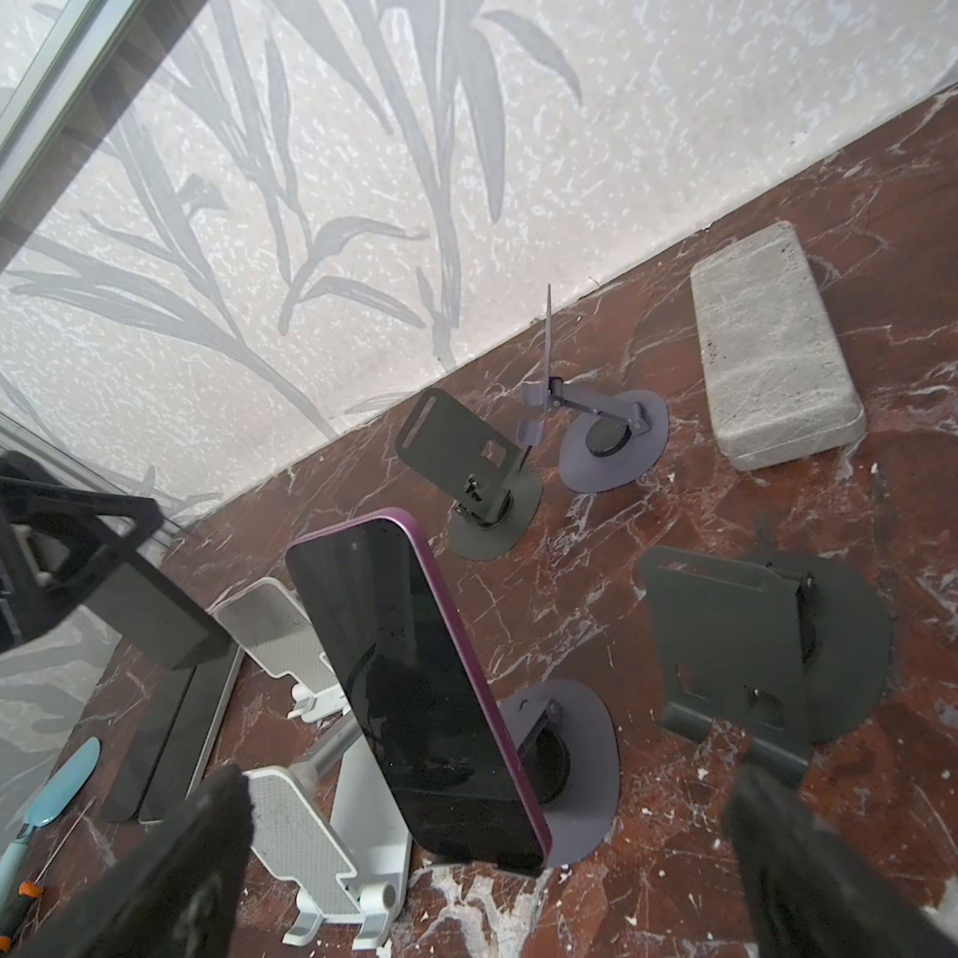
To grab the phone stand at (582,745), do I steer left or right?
right
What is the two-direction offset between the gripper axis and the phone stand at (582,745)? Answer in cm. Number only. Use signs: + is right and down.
[4.8, 14.3]
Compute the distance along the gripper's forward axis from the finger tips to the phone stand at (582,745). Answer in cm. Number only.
12.6
